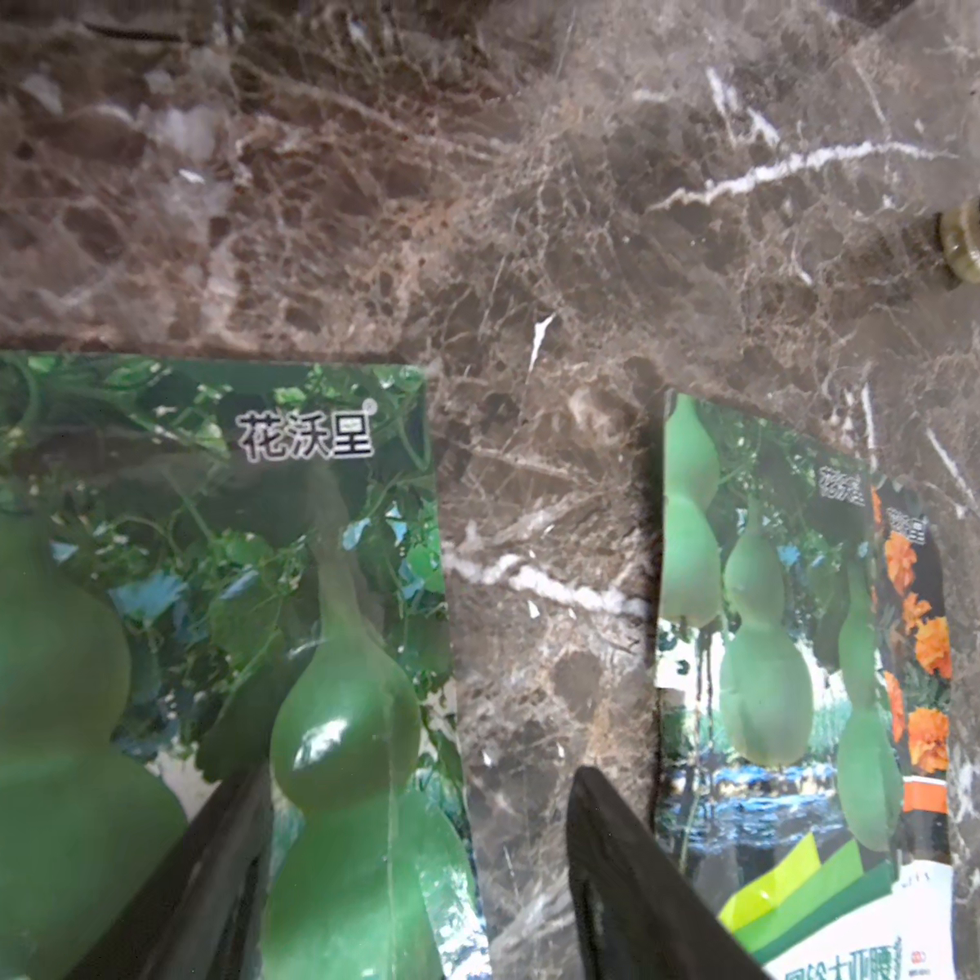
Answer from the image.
Query: Which way, and how far, should the hand shift sideways to be centered on the gourd packet at pixel [802, 607]?
Result: right by 123 millimeters
Query: If we only count the gripper's forward direction, how far is the gourd packet at pixel [802, 607] from the fingertips?
Result: about 76 millimeters
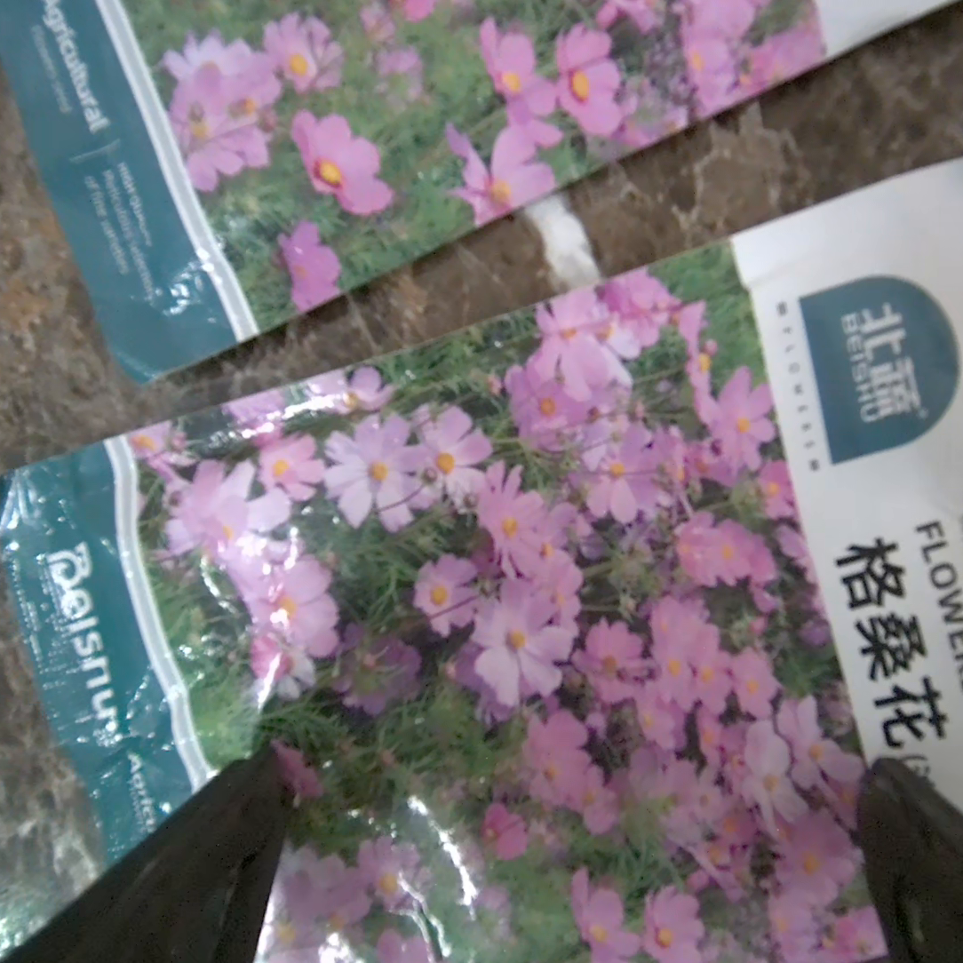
Query: Which way, and how far, should the hand shift sideways to be centered on the pink shop-drawing seed packet at pixel [655, 549]?
Result: right by 15 millimeters
Query: If we only count the gripper's forward direction, how far is the pink shop-drawing seed packet at pixel [655, 549] from the fingertips?
Result: about 18 millimeters
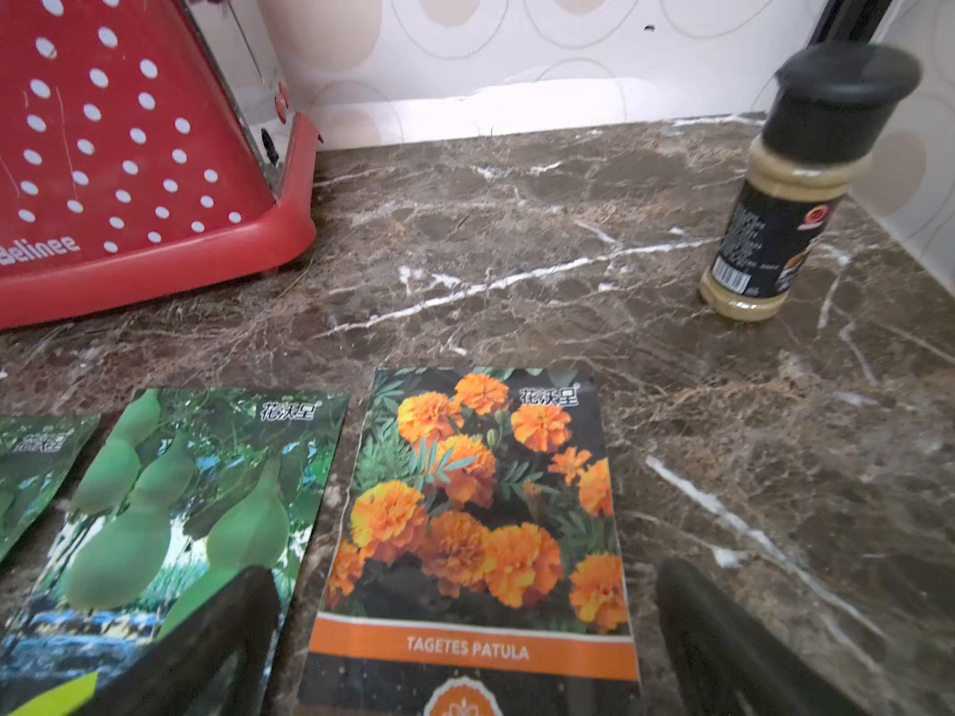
Query: Which way, and how far, should the hand shift sideways to be centered on the green-gourd packet at pixel [15, 456]?
Result: left by 226 millimeters
Query: If we only count the gripper's forward direction, how far is the green-gourd packet at pixel [15, 456] from the fingertips?
Result: about 93 millimeters
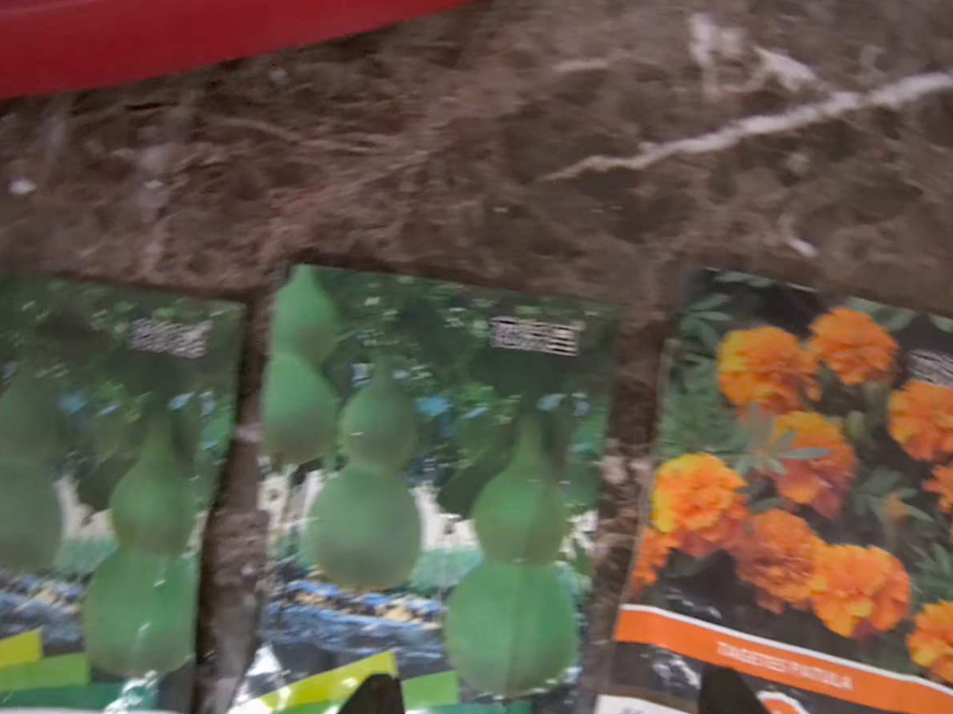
Query: Which way, and how far, should the hand shift sideways to be centered on the orange-flower packet at pixel [834, 505]?
Result: right by 89 millimeters
Query: If we only count the gripper's forward direction, how far is the orange-flower packet at pixel [834, 505] from the fingertips?
Result: about 76 millimeters
